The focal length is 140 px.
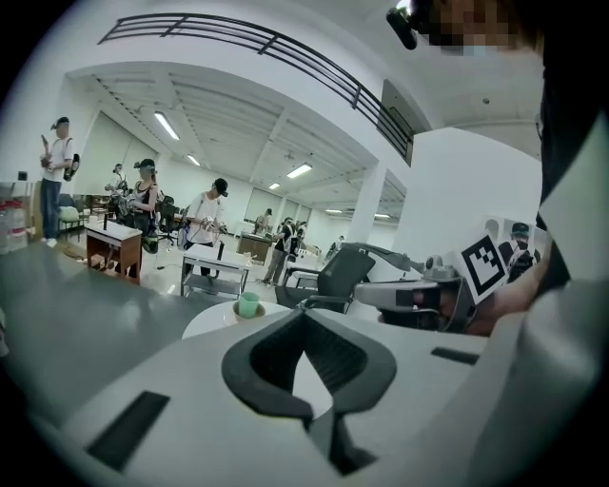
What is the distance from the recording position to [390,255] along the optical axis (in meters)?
1.143

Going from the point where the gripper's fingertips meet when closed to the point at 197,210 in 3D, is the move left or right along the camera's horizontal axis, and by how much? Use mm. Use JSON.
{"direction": "left", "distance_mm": 1365}

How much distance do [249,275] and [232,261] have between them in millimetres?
1734

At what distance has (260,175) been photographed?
4871mm

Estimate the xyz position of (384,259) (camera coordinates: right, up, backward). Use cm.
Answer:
(69.2, -14.8, -113.3)

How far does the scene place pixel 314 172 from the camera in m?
3.820

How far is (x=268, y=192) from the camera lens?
519.5 centimetres

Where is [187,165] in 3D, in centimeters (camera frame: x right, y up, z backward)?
(-429.7, 281.9, -407.5)

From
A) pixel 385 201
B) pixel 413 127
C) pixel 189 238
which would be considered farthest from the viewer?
pixel 385 201

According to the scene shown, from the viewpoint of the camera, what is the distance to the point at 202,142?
9.817ft

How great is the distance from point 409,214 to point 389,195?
5.738ft

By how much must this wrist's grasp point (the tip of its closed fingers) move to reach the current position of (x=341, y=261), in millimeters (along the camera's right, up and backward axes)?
(353, -134, -1261)

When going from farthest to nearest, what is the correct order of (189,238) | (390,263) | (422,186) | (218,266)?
1. (422,186)
2. (189,238)
3. (218,266)
4. (390,263)

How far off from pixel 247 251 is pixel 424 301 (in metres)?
3.908

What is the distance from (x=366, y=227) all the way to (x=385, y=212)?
10.824 ft

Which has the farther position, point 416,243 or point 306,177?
point 306,177

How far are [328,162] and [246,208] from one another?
3.410 m

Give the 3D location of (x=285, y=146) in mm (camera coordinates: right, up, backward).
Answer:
(-394, 2074, -2744)

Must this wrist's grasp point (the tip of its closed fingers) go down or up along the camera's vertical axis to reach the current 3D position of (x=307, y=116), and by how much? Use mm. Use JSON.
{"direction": "up", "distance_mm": 1648}

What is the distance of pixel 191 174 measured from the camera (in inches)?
166.47

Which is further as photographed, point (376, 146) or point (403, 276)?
point (376, 146)

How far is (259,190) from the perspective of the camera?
16.478ft

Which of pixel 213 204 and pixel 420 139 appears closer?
pixel 213 204

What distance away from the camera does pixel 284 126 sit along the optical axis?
2059 millimetres

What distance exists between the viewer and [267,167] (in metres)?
4.253

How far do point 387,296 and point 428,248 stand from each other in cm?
247.4

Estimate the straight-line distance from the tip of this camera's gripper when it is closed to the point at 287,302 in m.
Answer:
1.071
